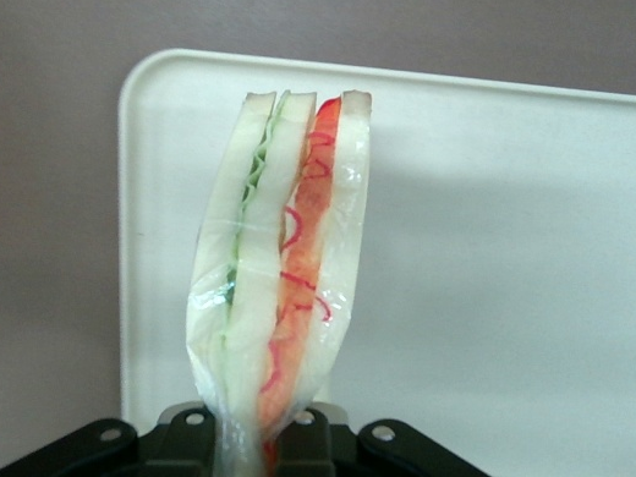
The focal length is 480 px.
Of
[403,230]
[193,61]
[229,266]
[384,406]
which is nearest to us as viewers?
[229,266]

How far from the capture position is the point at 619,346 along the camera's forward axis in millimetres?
292

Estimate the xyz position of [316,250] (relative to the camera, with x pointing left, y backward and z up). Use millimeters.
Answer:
(1, -137, -3)

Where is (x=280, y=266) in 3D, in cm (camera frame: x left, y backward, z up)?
(1.1, -13.3, -0.8)

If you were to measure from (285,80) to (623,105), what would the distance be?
178 millimetres

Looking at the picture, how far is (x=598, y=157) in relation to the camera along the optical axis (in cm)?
26.0

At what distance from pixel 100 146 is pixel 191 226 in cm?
6.8

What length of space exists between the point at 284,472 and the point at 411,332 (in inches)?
8.32

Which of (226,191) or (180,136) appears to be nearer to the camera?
(226,191)

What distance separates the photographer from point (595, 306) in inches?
11.22

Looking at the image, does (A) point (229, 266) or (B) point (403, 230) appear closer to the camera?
(A) point (229, 266)

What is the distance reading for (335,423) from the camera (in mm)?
126

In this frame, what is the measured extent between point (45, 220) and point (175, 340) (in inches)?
4.21

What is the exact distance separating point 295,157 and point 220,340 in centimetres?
6.2

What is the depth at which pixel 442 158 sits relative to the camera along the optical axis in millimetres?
261

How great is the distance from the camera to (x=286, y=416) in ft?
0.382

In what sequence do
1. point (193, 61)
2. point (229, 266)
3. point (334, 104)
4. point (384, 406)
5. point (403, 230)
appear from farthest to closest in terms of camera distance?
1. point (384, 406)
2. point (403, 230)
3. point (193, 61)
4. point (334, 104)
5. point (229, 266)

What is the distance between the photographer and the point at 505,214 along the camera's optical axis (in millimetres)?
269

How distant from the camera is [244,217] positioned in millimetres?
141

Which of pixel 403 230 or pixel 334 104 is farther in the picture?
pixel 403 230

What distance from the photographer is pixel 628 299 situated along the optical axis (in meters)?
0.283

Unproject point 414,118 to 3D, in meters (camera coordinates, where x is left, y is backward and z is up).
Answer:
(-0.051, -0.255, 0.065)

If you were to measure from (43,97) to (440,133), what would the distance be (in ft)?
0.724
